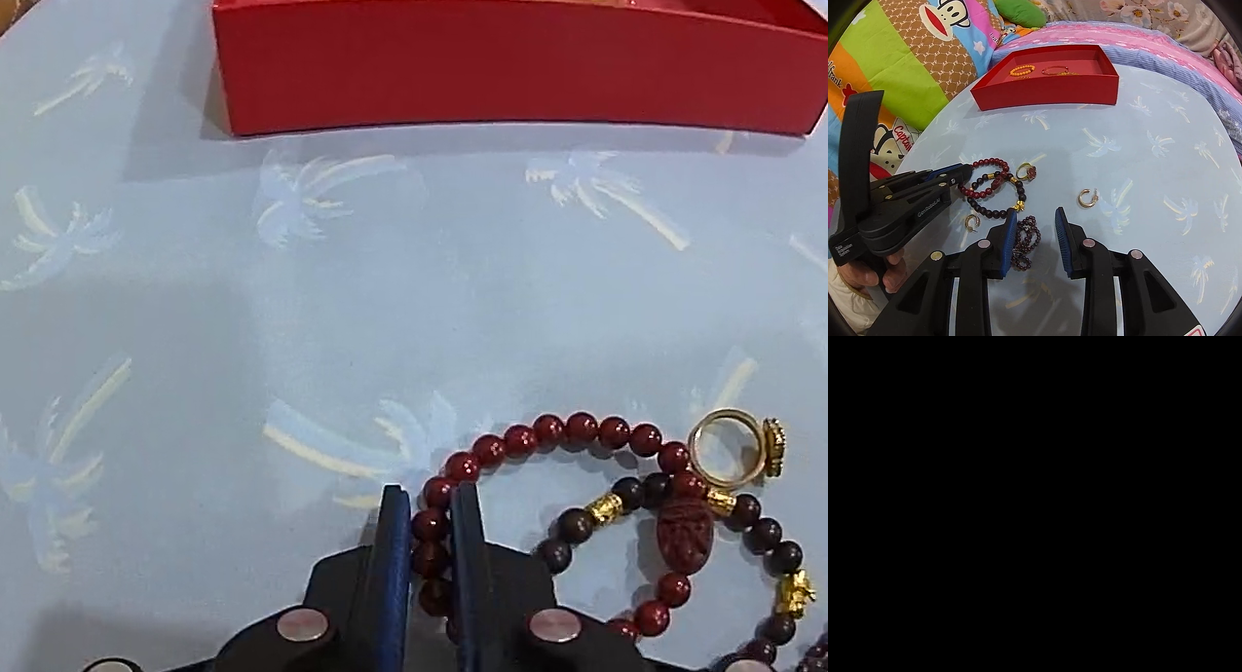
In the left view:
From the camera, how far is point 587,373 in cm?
15.4

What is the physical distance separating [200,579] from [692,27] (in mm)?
217

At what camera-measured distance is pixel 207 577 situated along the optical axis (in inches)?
4.74

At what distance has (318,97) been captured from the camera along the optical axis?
19.1cm

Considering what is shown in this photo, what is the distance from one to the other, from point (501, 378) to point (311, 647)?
91 mm

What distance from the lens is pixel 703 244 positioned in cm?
18.4

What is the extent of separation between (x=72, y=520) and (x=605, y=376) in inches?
5.22

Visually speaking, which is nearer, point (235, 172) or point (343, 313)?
point (343, 313)

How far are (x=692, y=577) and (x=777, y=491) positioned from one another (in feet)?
0.114

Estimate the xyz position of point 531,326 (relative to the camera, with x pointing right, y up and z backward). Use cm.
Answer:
(3.0, 0.3, -16.2)

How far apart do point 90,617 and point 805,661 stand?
158 millimetres

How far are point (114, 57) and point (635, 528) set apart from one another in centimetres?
26.1

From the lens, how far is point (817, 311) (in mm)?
172

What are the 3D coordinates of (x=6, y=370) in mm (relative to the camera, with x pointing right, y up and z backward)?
(-109, -9, -144)

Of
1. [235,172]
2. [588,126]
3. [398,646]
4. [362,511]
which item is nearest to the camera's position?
[398,646]

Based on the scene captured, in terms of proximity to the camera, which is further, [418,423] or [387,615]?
[418,423]

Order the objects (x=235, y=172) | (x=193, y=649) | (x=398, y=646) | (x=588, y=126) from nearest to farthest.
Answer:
(x=398, y=646), (x=193, y=649), (x=235, y=172), (x=588, y=126)

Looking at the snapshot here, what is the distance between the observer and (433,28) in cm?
17.6

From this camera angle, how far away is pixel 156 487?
0.131m

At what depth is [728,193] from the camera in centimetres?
19.9

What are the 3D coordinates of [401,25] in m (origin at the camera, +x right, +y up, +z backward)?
(-0.004, 0.093, -0.173)

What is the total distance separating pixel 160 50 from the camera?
234 millimetres

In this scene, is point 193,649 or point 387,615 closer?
point 387,615
